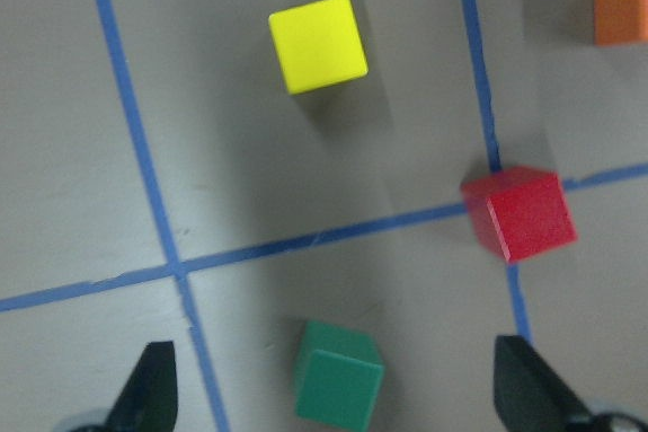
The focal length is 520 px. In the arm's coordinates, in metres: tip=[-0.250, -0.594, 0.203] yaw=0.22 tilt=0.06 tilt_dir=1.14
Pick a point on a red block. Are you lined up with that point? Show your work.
Red block: pixel (516, 205)
Where the gripper would land: (298, 225)
Error right in the picture ≈ 0.135 m
Error up in the picture ≈ 0.018 m
Picture right, in the arm's axes = (cos(yaw), sin(yaw)) = (cos(0.22), sin(0.22)) = (0.976, 0.218)
Picture up, in the arm's axes = (-sin(yaw), cos(yaw)) = (-0.218, 0.976)
Move = error right * picture right + error up * picture up = 0.135 * (0.976, 0.218) + 0.018 * (-0.218, 0.976) = (0.128, 0.047) m
Goal = tip + move = (-0.250, -0.594) + (0.128, 0.047) = (-0.122, -0.547) m
Distance to move = sqrt(0.128^2 + 0.047^2) = 0.136 m
Lined up (within 0.02 m)? 0.136 >= 0.02, so no
